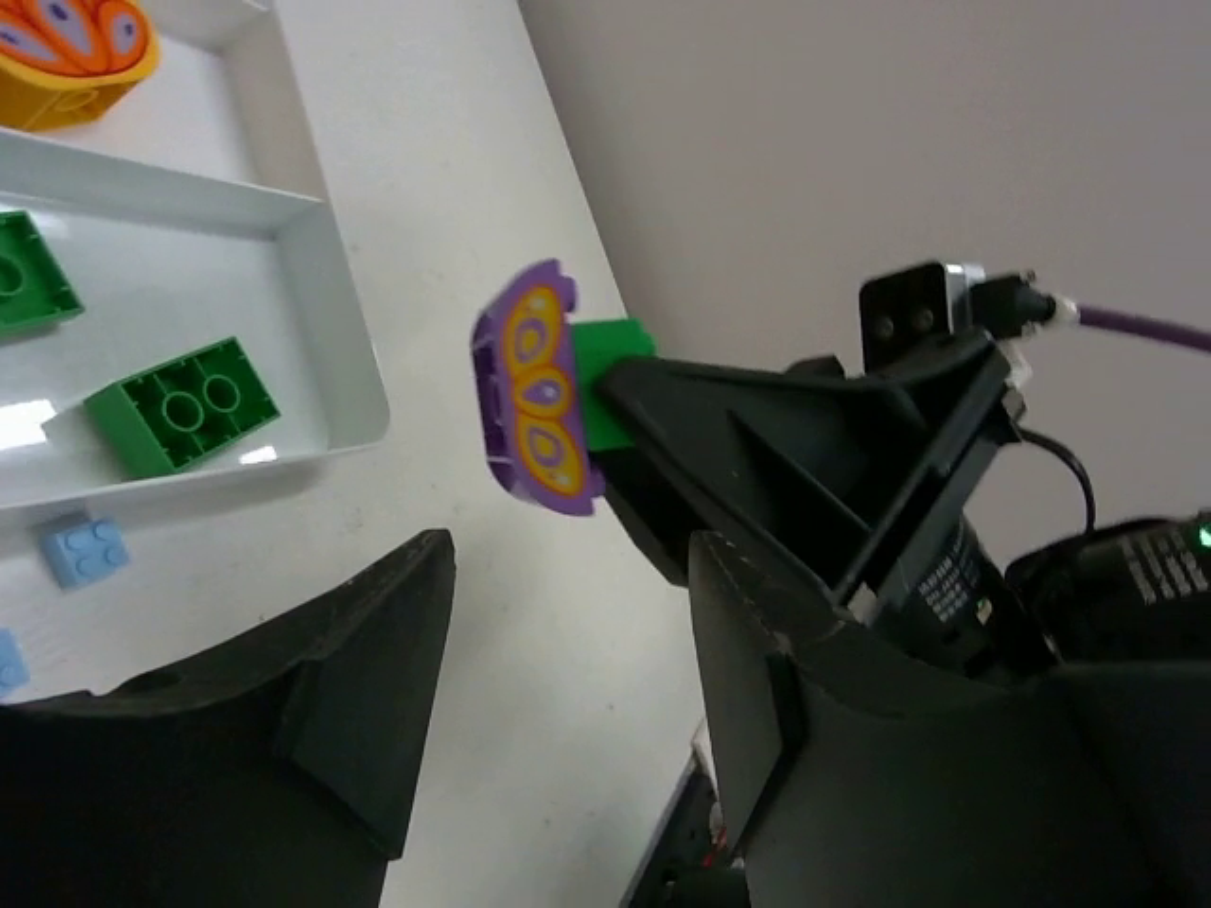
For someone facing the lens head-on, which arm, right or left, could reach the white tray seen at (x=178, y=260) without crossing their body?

Right

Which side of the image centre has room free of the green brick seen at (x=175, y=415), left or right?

Right

